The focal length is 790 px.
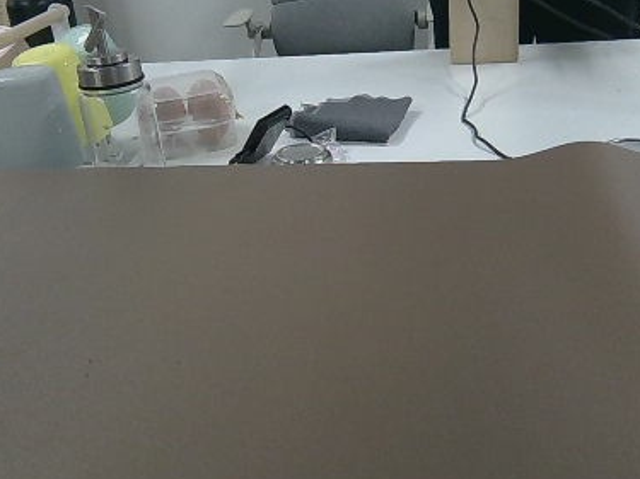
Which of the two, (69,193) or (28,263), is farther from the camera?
(69,193)

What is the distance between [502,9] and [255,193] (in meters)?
0.669

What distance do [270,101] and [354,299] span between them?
0.674 meters

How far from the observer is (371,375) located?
34.4 centimetres

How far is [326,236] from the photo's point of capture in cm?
46.3

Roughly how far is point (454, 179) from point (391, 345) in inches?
7.27

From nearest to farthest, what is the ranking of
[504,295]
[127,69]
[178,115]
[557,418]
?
[557,418] → [504,295] → [127,69] → [178,115]

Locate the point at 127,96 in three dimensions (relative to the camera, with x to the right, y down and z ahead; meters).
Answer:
(-0.153, -0.114, 0.627)

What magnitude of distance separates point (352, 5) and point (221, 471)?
200.1 centimetres

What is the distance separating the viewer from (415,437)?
12.17 inches

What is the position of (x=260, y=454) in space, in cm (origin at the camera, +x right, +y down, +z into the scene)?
(-2.3, 8.3, 30.9)

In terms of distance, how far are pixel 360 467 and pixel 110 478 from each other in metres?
0.095

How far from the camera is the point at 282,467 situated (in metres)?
0.301

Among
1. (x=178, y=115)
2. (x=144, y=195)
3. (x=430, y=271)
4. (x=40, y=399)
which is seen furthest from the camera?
(x=178, y=115)

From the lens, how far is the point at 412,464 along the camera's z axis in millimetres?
297

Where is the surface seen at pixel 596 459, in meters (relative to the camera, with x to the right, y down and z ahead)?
(0.100, 0.080, 0.290)

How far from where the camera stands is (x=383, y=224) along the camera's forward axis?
0.469 m

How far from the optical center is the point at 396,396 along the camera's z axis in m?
0.331

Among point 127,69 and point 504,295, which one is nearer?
point 504,295

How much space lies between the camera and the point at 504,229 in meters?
0.448

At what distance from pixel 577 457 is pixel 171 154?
67.1 cm

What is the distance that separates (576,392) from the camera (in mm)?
323

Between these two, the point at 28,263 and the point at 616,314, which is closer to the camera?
the point at 616,314
